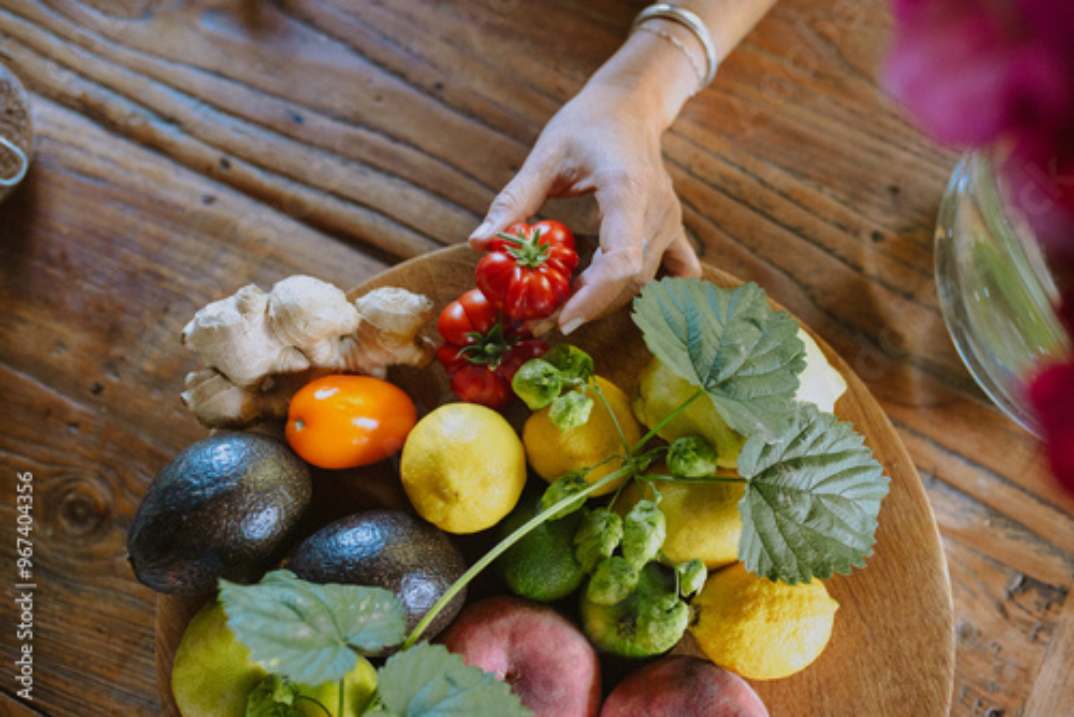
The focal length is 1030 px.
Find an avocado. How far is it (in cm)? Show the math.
Location: (220, 514)
Edge pixels: (134, 572), (299, 458)
Size in pixels = sqrt((299 - 134)^2 + (572 - 458)^2) = 201 px
True size ≈ 10.2 cm
Distance = focal length * true size / size in pixels = 1030 * 10.2 / 201 = 52.3 cm
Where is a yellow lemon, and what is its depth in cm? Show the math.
Location: (761, 623)
Edge pixels: (699, 617), (830, 630)
Size in pixels = sqrt((830 - 699)^2 + (630 - 617)^2) = 132 px
True size ≈ 6.7 cm
Distance = focal length * true size / size in pixels = 1030 * 6.7 / 132 = 52.3 cm
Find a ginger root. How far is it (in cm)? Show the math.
Location: (295, 344)
Edge pixels: (187, 376), (430, 310)
Size in pixels = sqrt((430 - 187)^2 + (376 - 310)^2) = 252 px
True size ≈ 14.1 cm
Distance = focal length * true size / size in pixels = 1030 * 14.1 / 252 = 57.6 cm
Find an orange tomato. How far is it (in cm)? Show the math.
Location: (349, 421)
Edge pixels: (286, 428), (415, 415)
Size in pixels = sqrt((415 - 286)^2 + (428 - 415)^2) = 130 px
True size ≈ 7.0 cm
Distance = focal length * true size / size in pixels = 1030 * 7.0 / 130 = 55.5 cm
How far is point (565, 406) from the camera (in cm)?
51.0
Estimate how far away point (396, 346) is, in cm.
58.3
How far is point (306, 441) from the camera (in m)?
0.55
